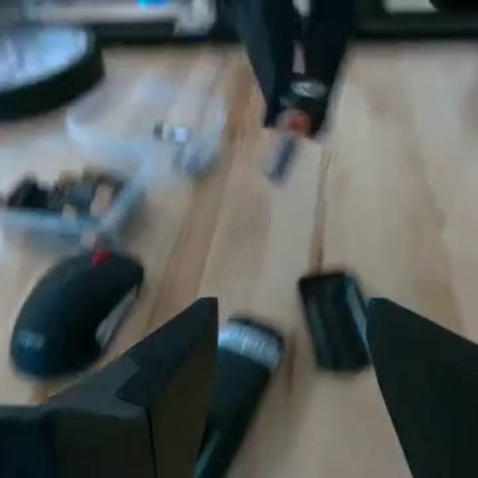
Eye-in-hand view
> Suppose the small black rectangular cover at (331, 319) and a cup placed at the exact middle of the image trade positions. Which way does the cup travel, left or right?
Right
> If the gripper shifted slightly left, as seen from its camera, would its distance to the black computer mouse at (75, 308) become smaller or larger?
Smaller
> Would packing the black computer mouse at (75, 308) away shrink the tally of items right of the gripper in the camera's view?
No
